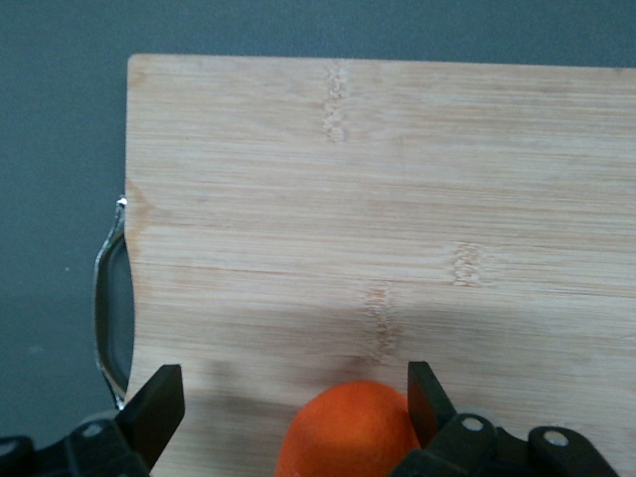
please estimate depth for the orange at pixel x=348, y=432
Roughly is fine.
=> Around 14 cm.
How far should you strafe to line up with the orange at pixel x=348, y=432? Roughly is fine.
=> 2 cm right.
